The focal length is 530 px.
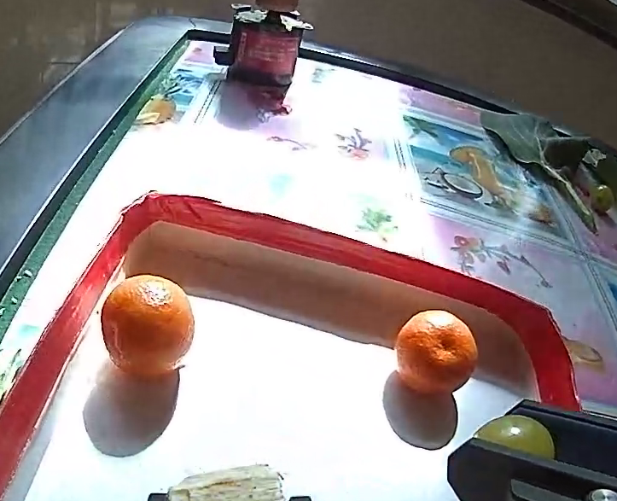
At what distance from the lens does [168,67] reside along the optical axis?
1.408 ft

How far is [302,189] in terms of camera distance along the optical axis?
1.042ft

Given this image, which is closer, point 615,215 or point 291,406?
point 291,406

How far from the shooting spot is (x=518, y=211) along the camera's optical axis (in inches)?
14.76

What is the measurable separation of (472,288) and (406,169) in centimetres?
15.3

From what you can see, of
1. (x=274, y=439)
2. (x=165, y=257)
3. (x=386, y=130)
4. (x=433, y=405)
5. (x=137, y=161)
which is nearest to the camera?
(x=274, y=439)

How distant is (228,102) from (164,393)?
26.8 cm

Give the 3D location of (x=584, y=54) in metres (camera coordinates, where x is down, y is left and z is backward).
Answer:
(-0.526, -0.696, -1.133)

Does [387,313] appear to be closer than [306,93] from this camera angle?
Yes

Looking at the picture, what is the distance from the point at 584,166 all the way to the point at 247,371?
44.6 centimetres

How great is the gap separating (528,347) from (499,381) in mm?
25

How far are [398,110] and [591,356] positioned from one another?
271 millimetres

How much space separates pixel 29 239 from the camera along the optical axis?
0.745 ft

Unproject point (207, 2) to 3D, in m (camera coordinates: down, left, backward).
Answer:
(-0.571, 0.201, -1.086)

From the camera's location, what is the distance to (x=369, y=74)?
0.515 metres

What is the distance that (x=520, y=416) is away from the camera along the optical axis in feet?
0.453

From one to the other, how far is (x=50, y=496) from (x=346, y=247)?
0.520 ft

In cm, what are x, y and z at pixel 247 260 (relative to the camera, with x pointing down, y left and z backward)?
(0.5, 2.8, -24.0)

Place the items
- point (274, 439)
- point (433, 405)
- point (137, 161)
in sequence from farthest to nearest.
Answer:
1. point (137, 161)
2. point (433, 405)
3. point (274, 439)

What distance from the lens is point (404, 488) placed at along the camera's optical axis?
0.178 metres

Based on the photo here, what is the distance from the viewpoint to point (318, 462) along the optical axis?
17.8 centimetres

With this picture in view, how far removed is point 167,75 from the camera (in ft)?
1.362
